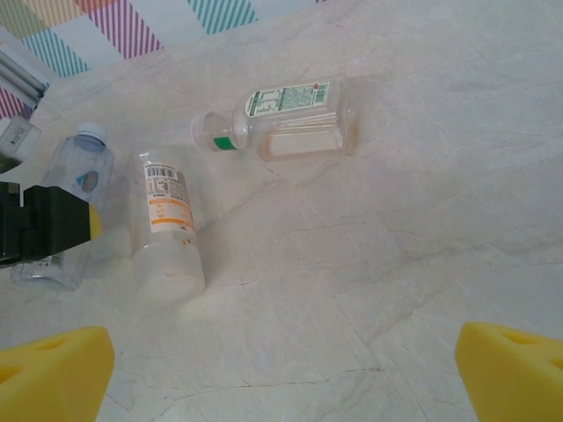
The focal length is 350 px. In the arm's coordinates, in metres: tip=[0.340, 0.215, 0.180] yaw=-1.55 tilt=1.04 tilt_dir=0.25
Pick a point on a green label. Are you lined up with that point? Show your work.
Green label: at (278, 100)
Going straight down, the gripper lands at: (375, 386)
Gap right in the picture ≈ -0.041 m
Gap up in the picture ≈ 0.219 m
Picture right, in the arm's axes = (cos(yaw), sin(yaw)) = (cos(-1.55), sin(-1.55)) = (0.021, -1.000)
Picture up, in the arm's axes = (-sin(yaw), cos(yaw)) = (1.000, 0.021)
Move = gap right · picture right + gap up · picture up = -0.041 · (0.021, -1.000) + 0.219 · (1.000, 0.021) = (0.218, 0.046) m
Goal = tip + move = (0.340, 0.215) + (0.218, 0.046) = (0.558, 0.261) m
Distance to move = √(0.218² + 0.046²) = 0.223 m
Lined up (within 0.02 m)? 0.223 ≥ 0.02, so no
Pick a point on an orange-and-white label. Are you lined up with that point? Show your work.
Orange-and-white label: at (167, 192)
Going straight down, the gripper lands at: (375, 386)
Gap right in the picture ≈ -0.156 m
Gap up in the picture ≈ 0.159 m
Picture right, in the arm's axes = (cos(yaw), sin(yaw)) = (cos(-1.55), sin(-1.55)) = (0.021, -1.000)
Picture up, in the arm's axes = (-sin(yaw), cos(yaw)) = (1.000, 0.021)
Move = gap right · picture right + gap up · picture up = -0.156 · (0.021, -1.000) + 0.159 · (1.000, 0.021) = (0.156, 0.159) m
Goal = tip + move = (0.340, 0.215) + (0.156, 0.159) = (0.496, 0.374) m
Distance to move = √(0.156² + 0.159²) = 0.223 m
Lined up (within 0.02 m)? 0.223 ≥ 0.02, so no
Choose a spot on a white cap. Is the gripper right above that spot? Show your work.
White cap: at (97, 131)
Going straight down, the gripper lands at: (375, 386)
Gap right in the picture ≈ -0.255 m
Gap up in the picture ≈ 0.254 m
Picture right, in the arm's axes = (cos(yaw), sin(yaw)) = (cos(-1.55), sin(-1.55)) = (0.021, -1.000)
Picture up, in the arm's axes = (-sin(yaw), cos(yaw)) = (1.000, 0.021)
Move = gap right · picture right + gap up · picture up = -0.255 · (0.021, -1.000) + 0.254 · (1.000, 0.021) = (0.249, 0.260) m
Goal = tip + move = (0.340, 0.215) + (0.249, 0.260) = (0.589, 0.475) m
Distance to move = √(0.249² + 0.260²) = 0.360 m
Lined up (within 0.02 m)? 0.360 ≥ 0.02, so no
